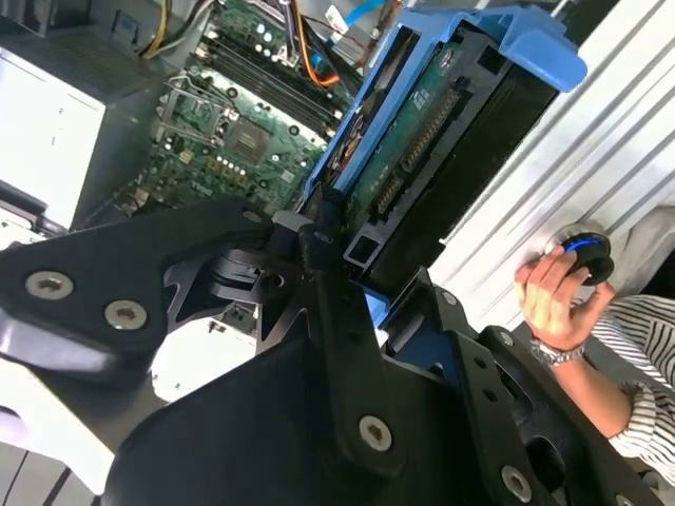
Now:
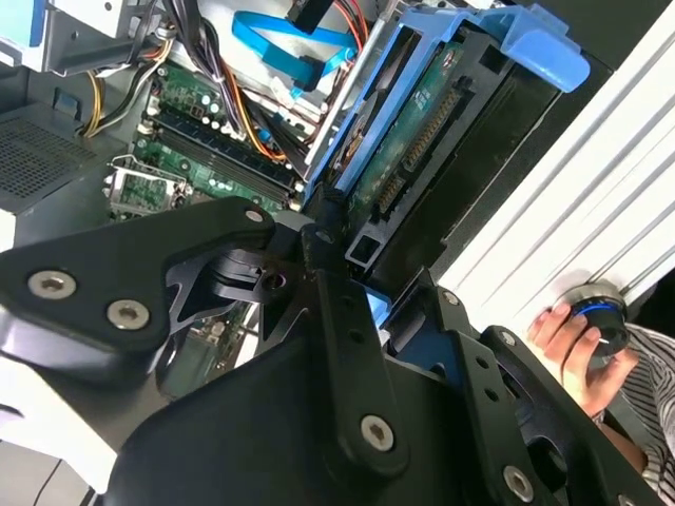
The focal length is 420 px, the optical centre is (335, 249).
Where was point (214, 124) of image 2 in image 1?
[266, 52]
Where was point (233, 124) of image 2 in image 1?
[288, 48]
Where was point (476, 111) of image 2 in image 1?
moved
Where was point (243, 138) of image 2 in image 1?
[293, 64]
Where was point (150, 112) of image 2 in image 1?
[210, 35]
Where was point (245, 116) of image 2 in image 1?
[303, 38]
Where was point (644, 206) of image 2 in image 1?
[631, 151]
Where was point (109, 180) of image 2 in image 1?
[164, 99]
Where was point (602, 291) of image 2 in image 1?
[590, 228]
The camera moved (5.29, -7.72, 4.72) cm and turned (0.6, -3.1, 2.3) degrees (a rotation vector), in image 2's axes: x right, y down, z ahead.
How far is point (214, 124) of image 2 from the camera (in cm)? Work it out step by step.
Same point in image 1: (266, 52)
Lens distortion: small
With the camera's turn undone = (266, 52) rotated by (-0.6, 3.1, -2.3) degrees = (282, 61)
Disparity in x = 282 - 214 = 68 px
Pixels from centre = 282 - 335 = -53 px
Depth = (focal length · move right - pixels from centre · move ahead) / disparity = (420 · 5.29 - (-53) · 4.72) / 68 = (2221.8 - (-250.16)) / 68 = 2471.96 / 68 = 36.4 cm
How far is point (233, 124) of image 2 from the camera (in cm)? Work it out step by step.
Same point in image 1: (288, 48)
Lens distortion: small
With the camera's turn undone = (288, 48) rotated by (-0.6, 3.1, -2.3) degrees = (303, 56)
Disparity in x = 303 - 233 = 70 px
Pixels from centre = 303 - 335 = -32 px
Depth = (focal length · move right - pixels from centre · move ahead) / disparity = (420 · 5.29 - (-32) · 4.72) / 70 = (2221.8 - (-151.04)) / 70 = 2372.84 / 70 = 33.9 cm
